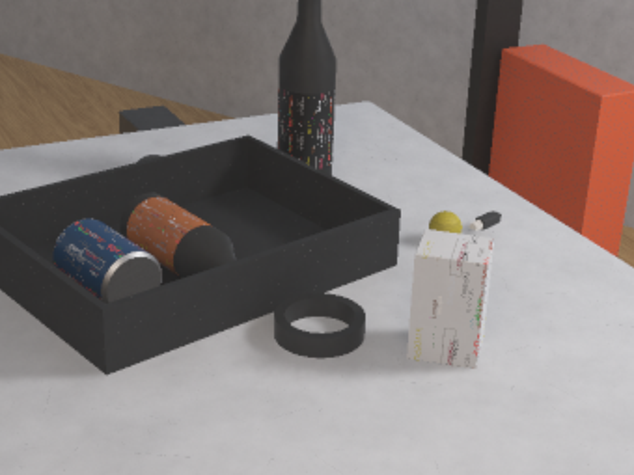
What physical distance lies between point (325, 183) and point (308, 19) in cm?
21.5

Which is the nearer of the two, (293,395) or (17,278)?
(293,395)

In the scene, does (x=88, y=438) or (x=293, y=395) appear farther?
(x=293, y=395)

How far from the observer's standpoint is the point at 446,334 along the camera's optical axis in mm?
1175

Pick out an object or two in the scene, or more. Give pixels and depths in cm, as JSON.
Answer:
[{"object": "can", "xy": [105, 261], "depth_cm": 123.1}, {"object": "box", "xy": [450, 298], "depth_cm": 115.7}, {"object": "bottle", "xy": [308, 82], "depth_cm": 149.1}]

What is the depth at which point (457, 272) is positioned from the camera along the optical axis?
1.142m

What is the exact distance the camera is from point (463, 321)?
1.164 m

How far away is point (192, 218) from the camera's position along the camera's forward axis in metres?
1.326

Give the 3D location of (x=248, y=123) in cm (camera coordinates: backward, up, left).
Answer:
(-181.7, 17.9, 10.6)

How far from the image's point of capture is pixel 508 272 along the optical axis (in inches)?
54.53

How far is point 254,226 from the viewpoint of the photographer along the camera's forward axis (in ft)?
4.835

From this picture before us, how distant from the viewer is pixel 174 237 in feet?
4.280

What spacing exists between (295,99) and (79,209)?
310 mm

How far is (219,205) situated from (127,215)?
18.6 cm

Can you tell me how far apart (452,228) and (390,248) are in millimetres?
99

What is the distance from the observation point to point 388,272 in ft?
4.513

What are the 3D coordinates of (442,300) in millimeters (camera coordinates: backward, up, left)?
(-1160, -65, -129)
